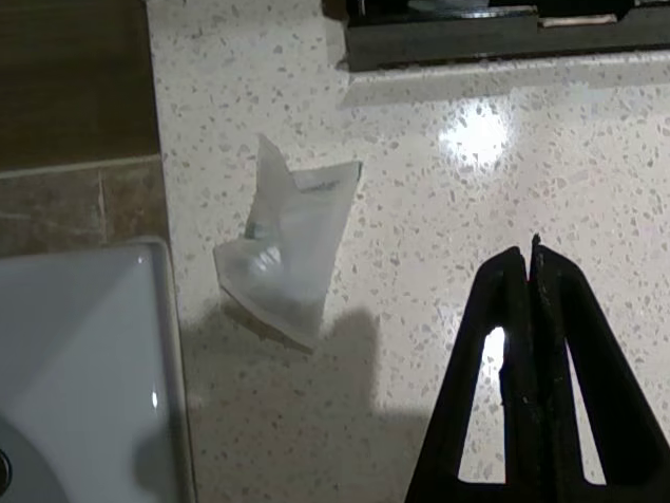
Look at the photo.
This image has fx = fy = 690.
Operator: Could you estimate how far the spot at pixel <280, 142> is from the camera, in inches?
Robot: 14.3 in
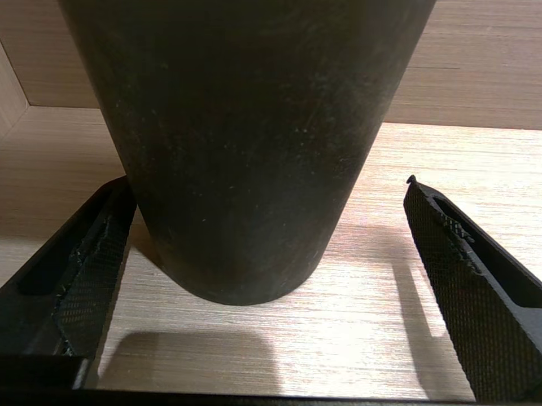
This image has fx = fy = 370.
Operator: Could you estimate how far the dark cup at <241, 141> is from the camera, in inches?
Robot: 2.9 in
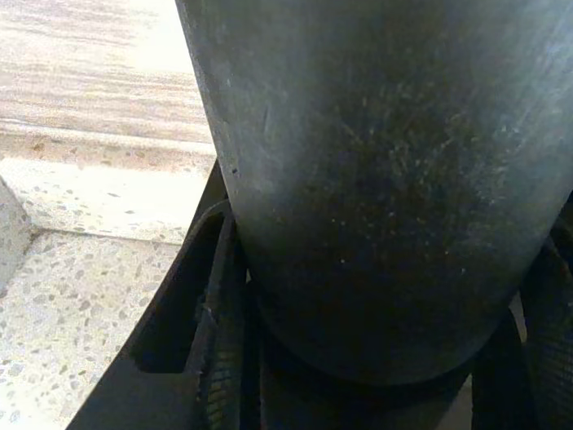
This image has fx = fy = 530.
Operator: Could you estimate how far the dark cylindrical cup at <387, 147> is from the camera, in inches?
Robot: 2.0 in
